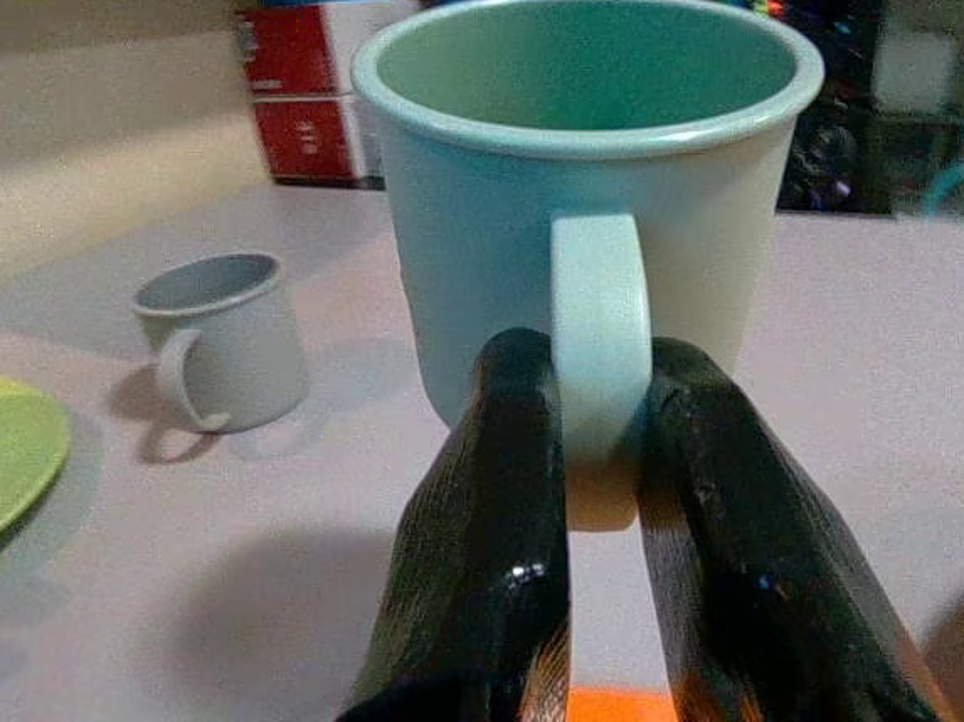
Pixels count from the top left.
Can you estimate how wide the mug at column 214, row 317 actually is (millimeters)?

roughly 77 mm

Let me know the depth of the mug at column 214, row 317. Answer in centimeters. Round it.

roughly 33 cm

